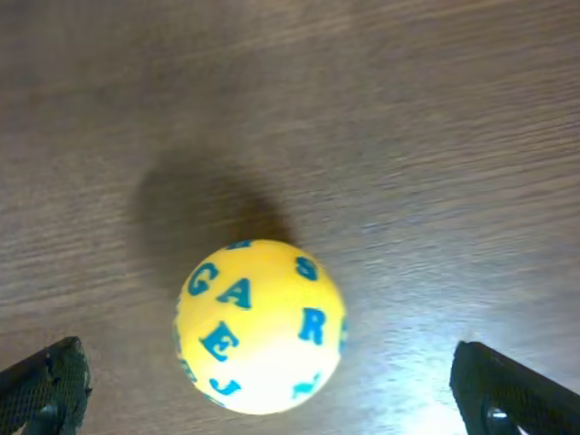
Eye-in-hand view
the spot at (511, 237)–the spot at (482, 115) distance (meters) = 0.062
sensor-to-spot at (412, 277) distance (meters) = 0.196
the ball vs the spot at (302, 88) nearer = ball
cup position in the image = cup not found
